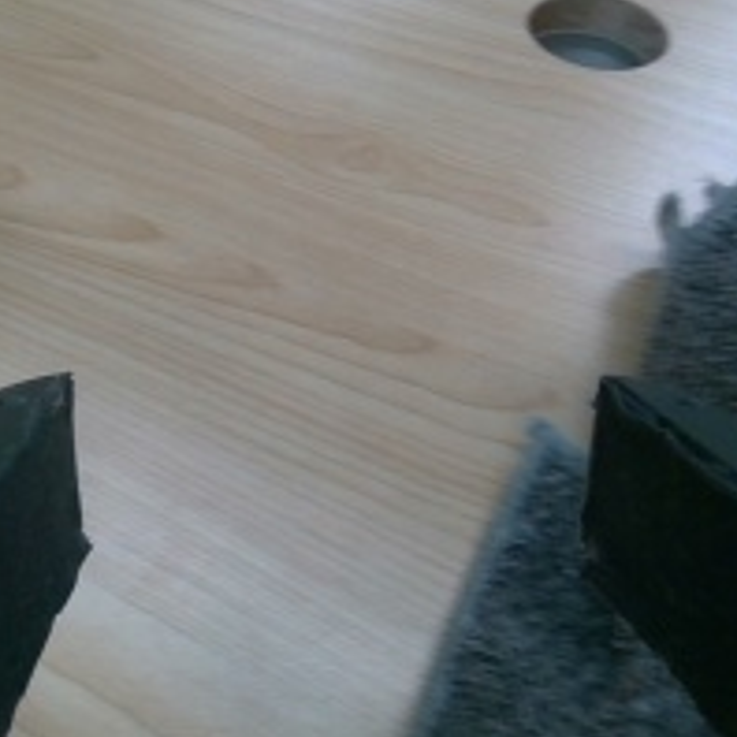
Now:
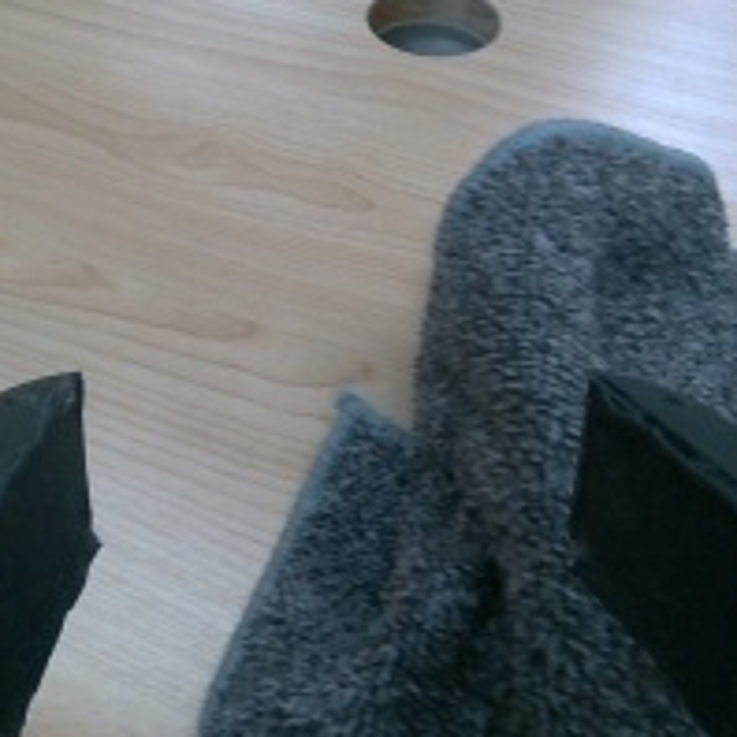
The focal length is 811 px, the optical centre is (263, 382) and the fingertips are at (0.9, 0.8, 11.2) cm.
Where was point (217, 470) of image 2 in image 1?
[400, 490]
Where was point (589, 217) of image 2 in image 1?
out of view
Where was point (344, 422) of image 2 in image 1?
[538, 450]
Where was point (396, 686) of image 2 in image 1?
out of view
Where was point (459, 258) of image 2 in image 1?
[707, 293]
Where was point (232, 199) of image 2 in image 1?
[399, 205]
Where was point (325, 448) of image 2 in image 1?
[517, 476]
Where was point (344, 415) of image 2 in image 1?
[537, 442]
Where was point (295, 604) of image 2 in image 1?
[507, 642]
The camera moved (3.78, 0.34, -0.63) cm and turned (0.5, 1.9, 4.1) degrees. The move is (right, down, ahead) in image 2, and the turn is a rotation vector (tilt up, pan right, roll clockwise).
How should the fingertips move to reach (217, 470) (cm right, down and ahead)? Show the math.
In image 1: (400, 490)
Lens distortion: small
Without the rotation = (400, 490) rotated by (-0.5, -1.9, -4.1) degrees = (380, 488)
Disparity in x = 380 - 217 = 163 px
Pixels from centre = 380 - 263 = 117 px
Depth = (focal length * move right - pixels from centre * move ahead) / disparity = (811 * 3.78 - 117 * (-0.63)) / 163 = (3065.58 - (-73.71)) / 163 = 3139.29 / 163 = 19.3 cm
Right of the camera = (x - centre x) * depth / focal length = (217 - 263) * 19.3 / 811 = -1.1 cm
Down from the camera = (y - centre y) * depth / focal length = (470 - 382) * 19.3 / 811 = 2.1 cm
From the fingertips = (right, down, depth) - fingertips = (-1.1, 2.1, 19.3) - (0.9, 0.8, 11.2) = (-2.0, 1.3, 8.1) cm
Between the fingers? no
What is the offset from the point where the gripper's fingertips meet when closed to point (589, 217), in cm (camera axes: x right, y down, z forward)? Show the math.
In image 1: out of view, so can't triangulate
Depth by eye: about 15.5 cm
Right of the camera = (x - centre x) * depth / focal length = (589 - 263) * 15.5 / 811 = 6.2 cm
Down from the camera = (y - centre y) * depth / focal length = (217 - 382) * 15.5 / 811 = -3.2 cm
From the fingertips = (right, down, depth) - fingertips = (6.2, -3.2, 15.5) - (0.9, 0.8, 11.2) = (5.3, -4.0, 4.3) cm
Between the fingers? no
